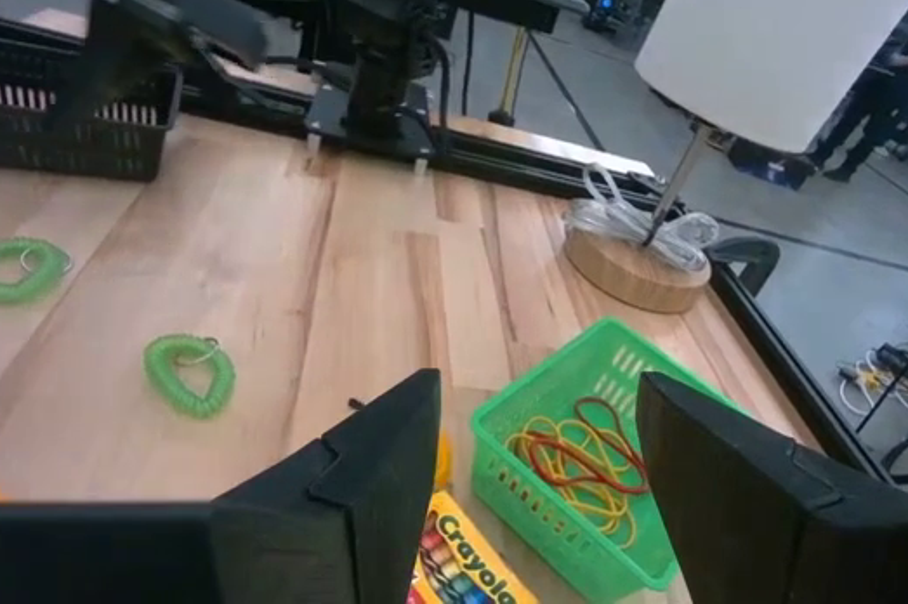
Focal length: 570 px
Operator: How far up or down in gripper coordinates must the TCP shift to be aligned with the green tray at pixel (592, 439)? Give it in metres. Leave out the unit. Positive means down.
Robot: 0.156
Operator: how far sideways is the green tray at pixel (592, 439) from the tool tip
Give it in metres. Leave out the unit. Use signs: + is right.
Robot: 0.049
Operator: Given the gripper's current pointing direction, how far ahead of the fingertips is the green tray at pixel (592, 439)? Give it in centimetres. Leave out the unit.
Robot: 20.7
